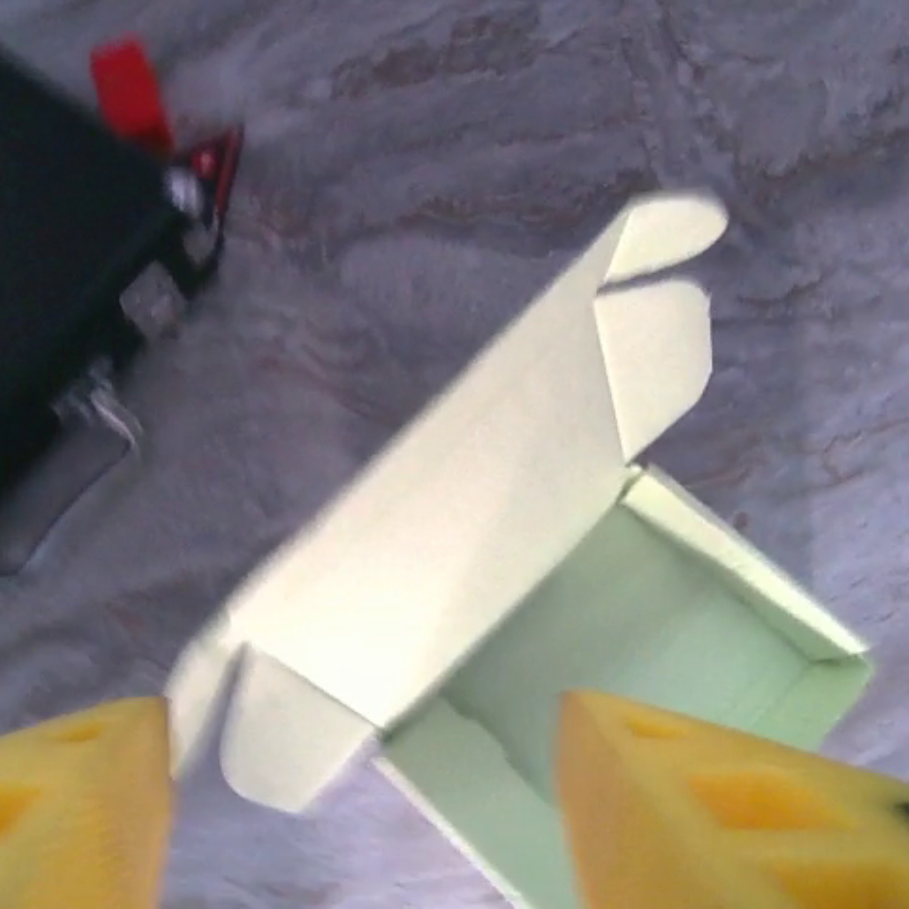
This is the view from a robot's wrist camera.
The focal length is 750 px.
Question: Give me the side offset to the paper box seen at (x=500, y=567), measured from the fingertips.
Answer: right 5.3 cm

Question: From the camera, how far is the small red block?
Answer: 39.0 cm

Question: Estimate how far the small red block sits to the left or right of the gripper tips.
Answer: left 12.3 cm

Question: Determine if the end effector, advanced 30 cm along its pointing direction, would still be short of the paper box.
Answer: no

